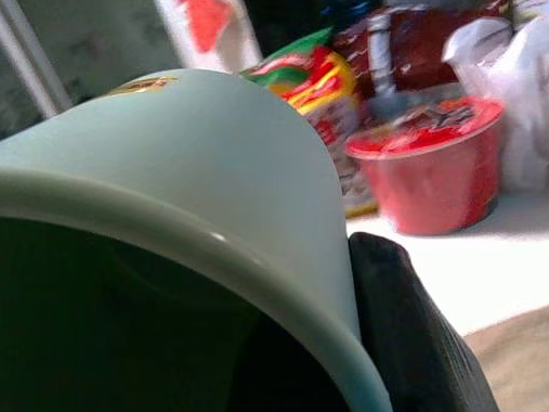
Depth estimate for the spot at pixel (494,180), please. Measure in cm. 33.2 centimetres
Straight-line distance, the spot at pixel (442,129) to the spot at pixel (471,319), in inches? 5.7 inches
